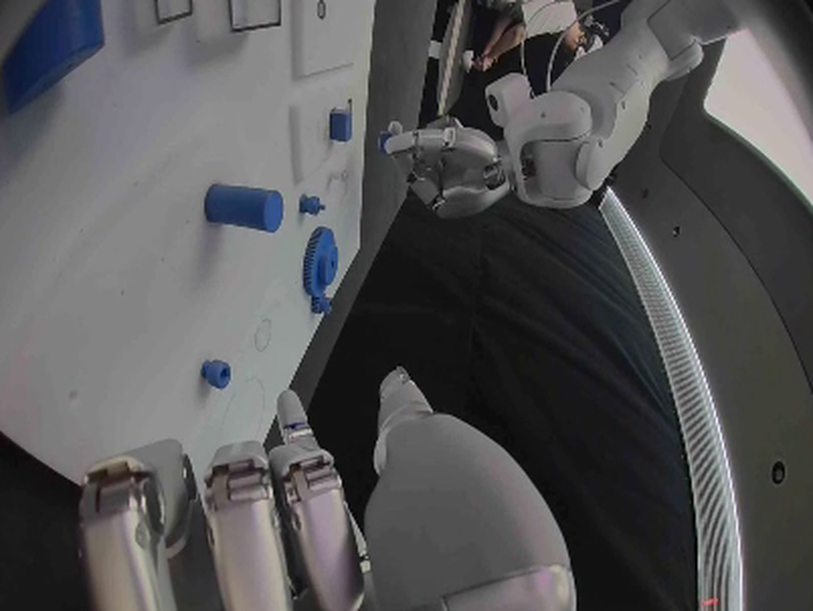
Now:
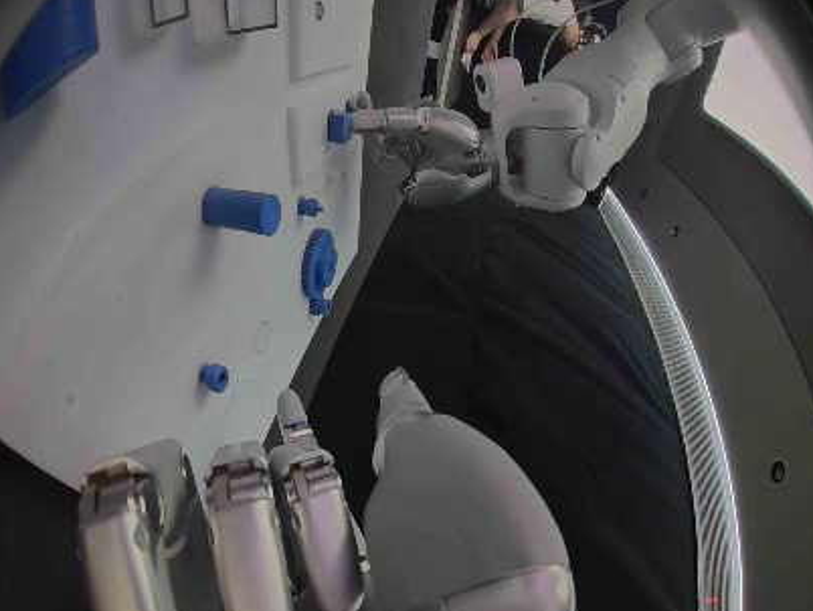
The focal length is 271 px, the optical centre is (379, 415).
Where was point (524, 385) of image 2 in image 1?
[525, 384]
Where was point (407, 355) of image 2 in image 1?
[407, 353]
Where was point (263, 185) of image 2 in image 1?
[266, 182]
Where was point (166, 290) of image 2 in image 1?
[169, 286]
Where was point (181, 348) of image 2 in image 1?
[183, 345]
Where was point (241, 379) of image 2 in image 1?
[243, 376]
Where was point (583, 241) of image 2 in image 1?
[584, 241]
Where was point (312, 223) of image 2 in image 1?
[314, 221]
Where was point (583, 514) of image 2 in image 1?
[583, 514]
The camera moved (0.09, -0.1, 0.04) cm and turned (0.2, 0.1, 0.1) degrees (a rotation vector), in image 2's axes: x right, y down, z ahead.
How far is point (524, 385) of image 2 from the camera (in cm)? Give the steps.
Match in image 1: (525, 384)
Lens distortion: too large to triangulate
Depth ≈ 86.3 cm
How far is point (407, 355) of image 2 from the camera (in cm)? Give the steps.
Match in image 1: (407, 353)
Lens distortion: too large to triangulate
Depth ≈ 83.4 cm
